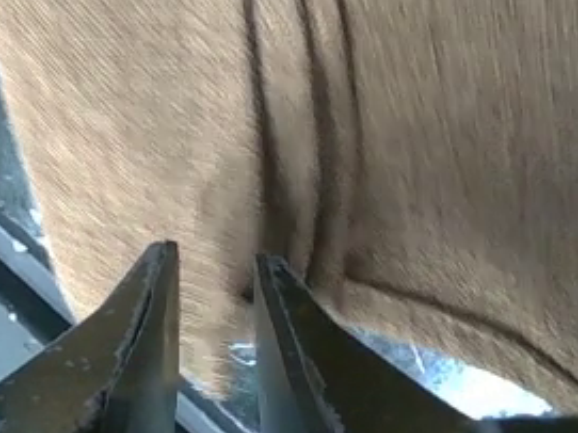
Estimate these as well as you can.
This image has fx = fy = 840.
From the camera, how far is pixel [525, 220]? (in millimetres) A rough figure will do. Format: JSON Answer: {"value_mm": 120}
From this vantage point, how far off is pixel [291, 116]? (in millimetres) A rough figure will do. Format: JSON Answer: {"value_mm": 133}
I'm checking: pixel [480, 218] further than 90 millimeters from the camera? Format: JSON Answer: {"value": true}
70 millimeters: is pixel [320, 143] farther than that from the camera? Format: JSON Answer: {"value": true}
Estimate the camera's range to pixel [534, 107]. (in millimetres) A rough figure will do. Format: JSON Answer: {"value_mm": 110}
